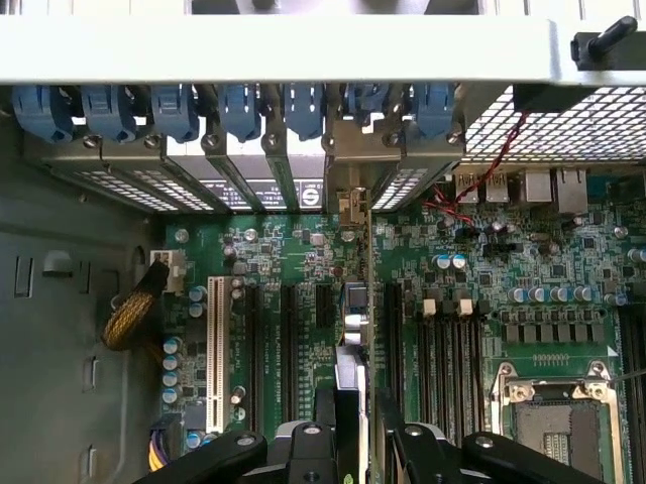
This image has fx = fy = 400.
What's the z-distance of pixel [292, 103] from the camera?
Estimated at 4.8 inches.
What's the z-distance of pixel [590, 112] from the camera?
Estimated at 5.9 inches.
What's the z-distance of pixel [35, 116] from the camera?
Estimated at 4.7 inches.
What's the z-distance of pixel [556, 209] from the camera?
Estimated at 8.6 inches.
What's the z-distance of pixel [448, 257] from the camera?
Estimated at 9.4 inches.
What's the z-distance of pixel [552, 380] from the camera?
Estimated at 9.2 inches.
